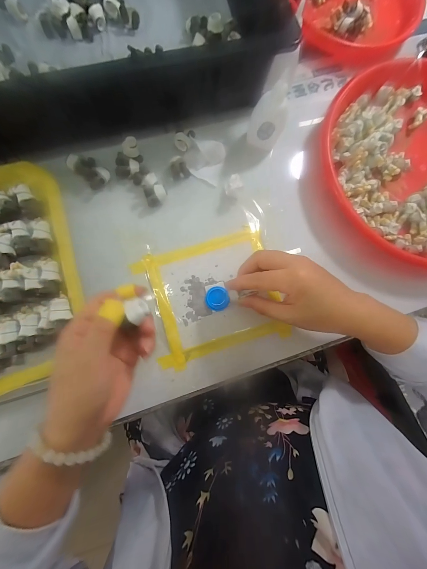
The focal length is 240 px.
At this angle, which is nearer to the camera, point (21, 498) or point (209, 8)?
point (21, 498)

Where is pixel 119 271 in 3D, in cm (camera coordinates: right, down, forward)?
(-11.2, -1.6, 28.4)

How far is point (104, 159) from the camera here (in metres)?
0.298

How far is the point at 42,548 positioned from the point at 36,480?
5.0 centimetres

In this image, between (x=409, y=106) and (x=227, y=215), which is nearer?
(x=227, y=215)

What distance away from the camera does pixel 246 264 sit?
0.827ft

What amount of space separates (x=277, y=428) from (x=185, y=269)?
8.31 inches

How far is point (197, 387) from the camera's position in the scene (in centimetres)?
28.6

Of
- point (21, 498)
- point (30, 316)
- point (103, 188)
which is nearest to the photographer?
point (21, 498)

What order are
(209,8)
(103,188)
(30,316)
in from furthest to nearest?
(209,8) > (103,188) > (30,316)

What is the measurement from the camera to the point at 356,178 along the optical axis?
1.024 ft

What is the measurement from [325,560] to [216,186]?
14.21 inches

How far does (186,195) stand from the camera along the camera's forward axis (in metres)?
0.315

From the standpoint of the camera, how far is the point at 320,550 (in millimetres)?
166

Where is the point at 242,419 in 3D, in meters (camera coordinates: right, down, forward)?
(0.036, 0.167, 0.294)

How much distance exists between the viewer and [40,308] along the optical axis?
261 millimetres

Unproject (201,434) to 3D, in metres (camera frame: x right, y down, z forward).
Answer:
(-0.015, 0.190, 0.299)

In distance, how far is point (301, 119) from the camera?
333 millimetres

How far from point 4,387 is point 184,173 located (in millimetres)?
326

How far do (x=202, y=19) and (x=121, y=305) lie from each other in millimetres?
399

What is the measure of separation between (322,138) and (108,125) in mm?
281

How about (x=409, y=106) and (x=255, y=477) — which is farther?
(x=409, y=106)

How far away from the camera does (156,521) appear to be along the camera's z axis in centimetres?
20.7
